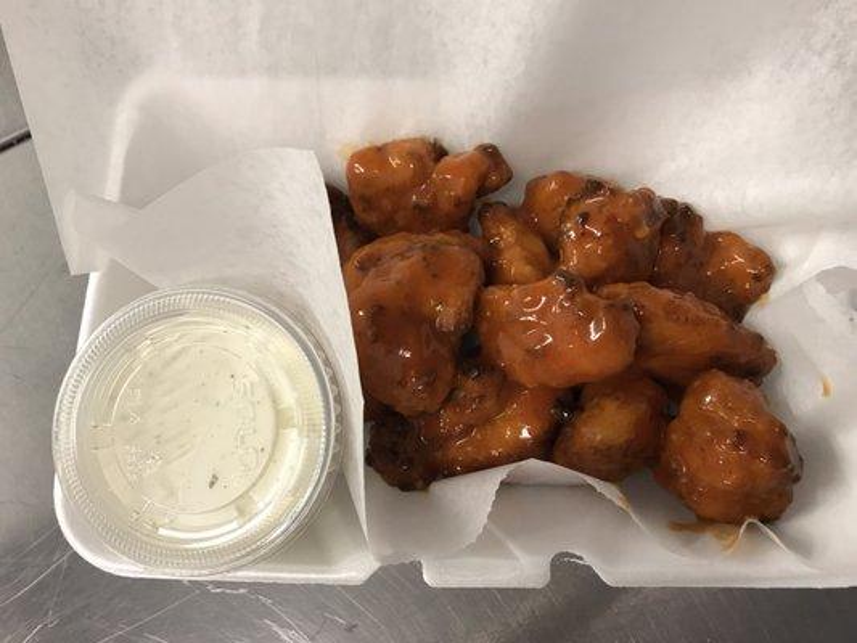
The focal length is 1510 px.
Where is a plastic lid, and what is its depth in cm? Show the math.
Position in the image: (198, 430)
Edge pixels: (95, 529), (301, 330)
Size in pixels = sqrt((301 - 95)**2 + (529 - 330)**2) = 286 px
True size ~ 7.6 cm
Depth = focal length * true size / size in pixels = 1510 * 7.6 / 286 = 40.1 cm
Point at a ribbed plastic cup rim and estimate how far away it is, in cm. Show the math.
Position in the image: (148, 545)
Edge pixels: (174, 288), (206, 574)
Size in pixels = sqrt((206 - 174)**2 + (574 - 288)**2) = 288 px
True size ~ 7.6 cm
Depth = focal length * true size / size in pixels = 1510 * 7.6 / 288 = 39.8 cm
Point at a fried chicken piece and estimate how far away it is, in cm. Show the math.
Position in the image: (465, 431)
Edge pixels: (367, 462), (558, 396)
Size in pixels = sqrt((558 - 367)**2 + (462 - 396)**2) = 202 px
True size ~ 5.3 cm
Depth = focal length * true size / size in pixels = 1510 * 5.3 / 202 = 39.6 cm
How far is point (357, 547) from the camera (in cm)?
39.8
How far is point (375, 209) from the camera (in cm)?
42.1
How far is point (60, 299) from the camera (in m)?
0.471
